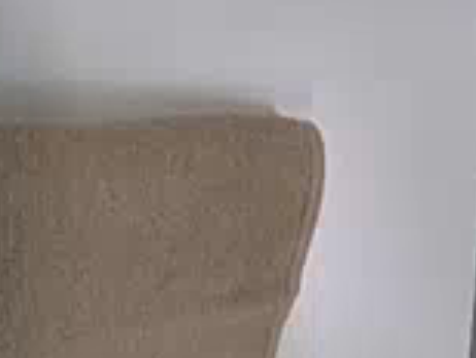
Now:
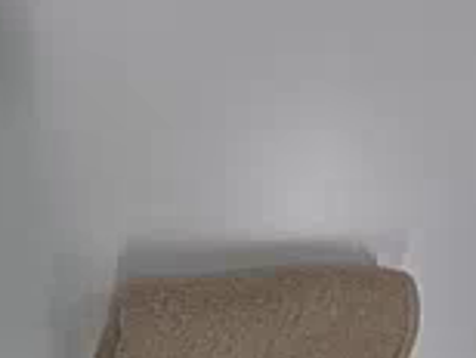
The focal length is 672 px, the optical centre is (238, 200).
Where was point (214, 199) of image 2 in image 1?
[80, 35]
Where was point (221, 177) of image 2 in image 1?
[83, 9]
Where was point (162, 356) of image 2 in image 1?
[35, 202]
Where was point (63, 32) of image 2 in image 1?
out of view
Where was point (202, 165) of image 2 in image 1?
out of view
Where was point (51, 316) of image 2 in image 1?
out of view
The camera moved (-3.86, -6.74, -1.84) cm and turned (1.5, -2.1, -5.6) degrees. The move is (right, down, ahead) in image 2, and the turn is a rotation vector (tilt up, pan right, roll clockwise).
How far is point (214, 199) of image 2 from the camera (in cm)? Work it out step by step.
In image 1: (80, 35)
Lens distortion: small
With the camera's turn undone = (80, 35) rotated by (-1.5, 2.1, 5.6) degrees = (122, 41)
Parallax in y = 41 − 199 = -158 px
Pixels from centre = 41 − 200 = -159 px
Depth = (focal length × move down − pixels from centre × move ahead) / parallax = (672 × (-6.74) − (-159) × (-1.84)) / (-158) = (-4529.28 − 292.56) / (-158) = -4821.84 / (-158) = 30.5 cm
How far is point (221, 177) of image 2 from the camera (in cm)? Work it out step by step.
In image 1: (83, 9)
Lens distortion: small
With the camera's turn undone = (83, 9) rotated by (-1.5, 2.1, 5.6) degrees = (128, 16)
Parallax in y = 16 − 177 = -161 px
Pixels from centre = 16 − 200 = -184 px
Depth = (focal length × move down − pixels from centre × move ahead) / parallax = (672 × (-6.74) − (-184) × (-1.84)) / (-161) = (-4529.28 − 338.56) / (-161) = -4867.84 / (-161) = 30.2 cm
